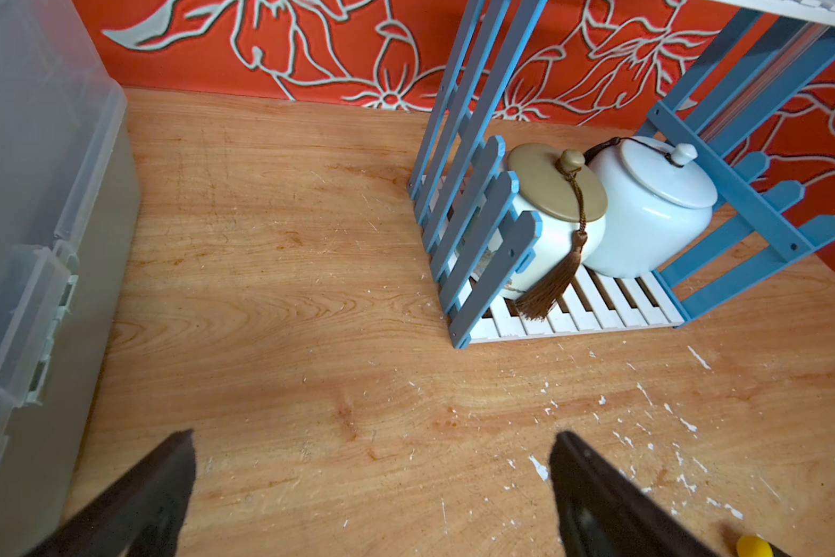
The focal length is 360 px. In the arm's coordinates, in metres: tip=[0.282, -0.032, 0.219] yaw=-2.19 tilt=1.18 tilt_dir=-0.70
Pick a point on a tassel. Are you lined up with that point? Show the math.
Tassel: at (538, 300)
Going straight down, the gripper lands at: (312, 522)
Error right in the picture ≈ 0.195 m
Error up in the picture ≈ 0.160 m
Picture right, in the arm's axes = (cos(yaw), sin(yaw)) = (cos(-2.19), sin(-2.19)) = (-0.580, -0.814)
Picture up, in the arm's axes = (-sin(yaw), cos(yaw)) = (0.814, -0.580)
Move = error right × picture right + error up × picture up = 0.195 × (-0.580, -0.814) + 0.160 × (0.814, -0.580) = (0.017, -0.252) m
Goal = tip + move = (0.282, -0.032) + (0.017, -0.252) = (0.299, -0.284) m
Distance to move = √(0.017² + (-0.252)²) = 0.253 m
Lined up (within 0.02 m)? 0.253 ≥ 0.02, so no
